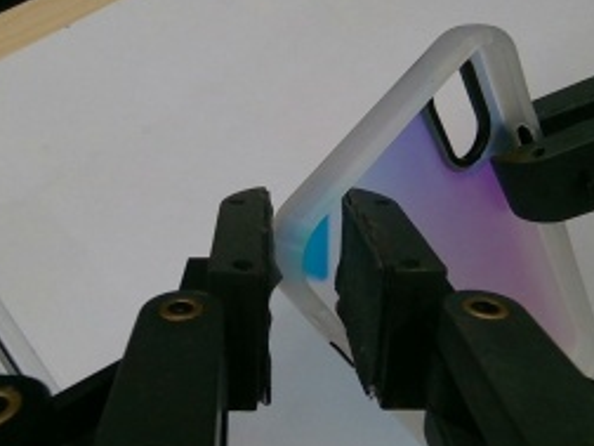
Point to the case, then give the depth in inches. (467, 208), 5.4 inches
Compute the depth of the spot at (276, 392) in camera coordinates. 8.8 inches.
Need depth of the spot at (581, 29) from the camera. I'd say 15.4 inches.
